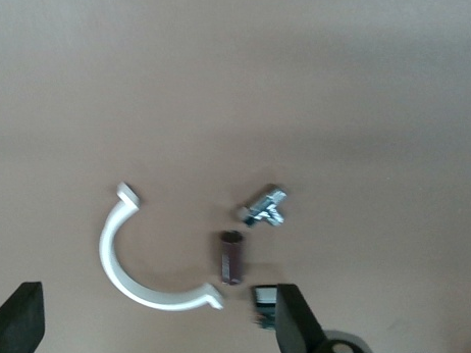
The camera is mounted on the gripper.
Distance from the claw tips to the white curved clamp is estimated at 0.370 metres.
